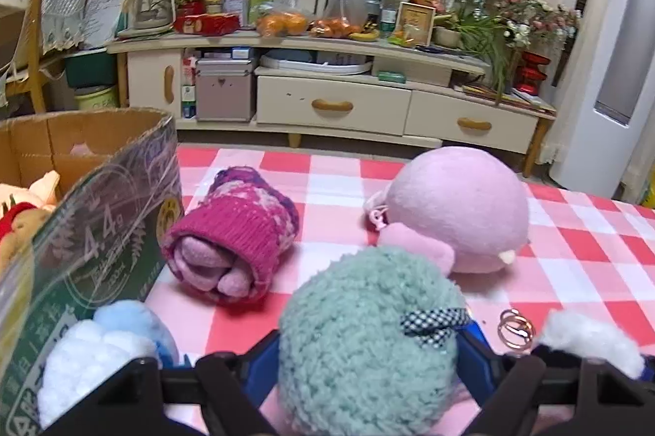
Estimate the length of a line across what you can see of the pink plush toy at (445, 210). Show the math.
Real size ≈ 12.1 cm
Edge pixels: (367, 213), (528, 207)
Apparent size = √((528 − 367)² + (213 − 207)²) = 161 px
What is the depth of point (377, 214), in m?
0.28
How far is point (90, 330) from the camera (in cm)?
12.6
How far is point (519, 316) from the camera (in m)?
0.26
